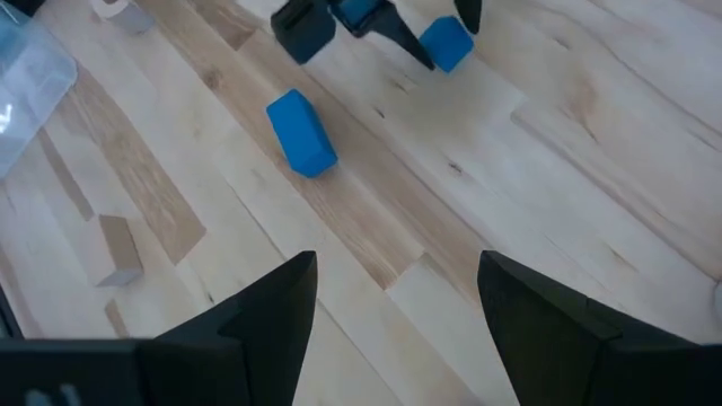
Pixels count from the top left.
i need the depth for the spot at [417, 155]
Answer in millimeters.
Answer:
Approx. 283 millimeters.
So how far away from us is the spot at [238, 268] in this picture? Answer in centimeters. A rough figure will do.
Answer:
Approx. 31 centimeters.
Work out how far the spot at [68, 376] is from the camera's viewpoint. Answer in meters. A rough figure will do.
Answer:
Approx. 0.04 meters.
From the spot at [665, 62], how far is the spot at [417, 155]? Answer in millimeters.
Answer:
Approx. 174 millimeters.
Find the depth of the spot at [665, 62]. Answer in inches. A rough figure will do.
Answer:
Approx. 10 inches.
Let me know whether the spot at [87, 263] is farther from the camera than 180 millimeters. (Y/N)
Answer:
Y.
